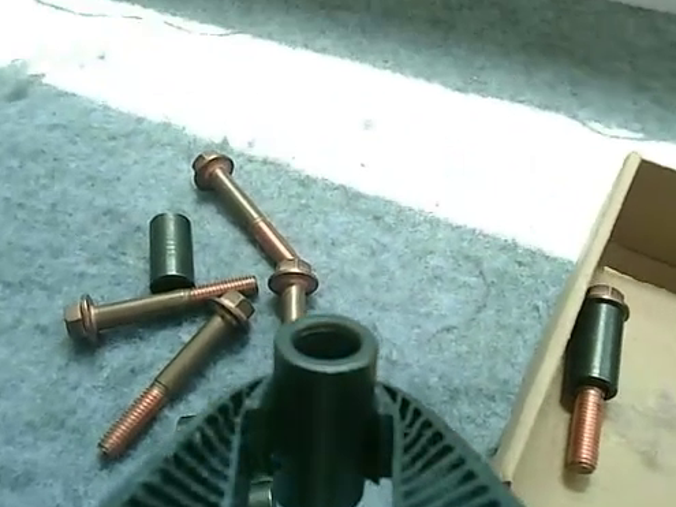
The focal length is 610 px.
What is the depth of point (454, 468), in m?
0.098
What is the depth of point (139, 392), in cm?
23.5
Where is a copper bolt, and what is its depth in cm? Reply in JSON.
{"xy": [234, 308], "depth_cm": 24.1}
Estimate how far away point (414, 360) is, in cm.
24.5
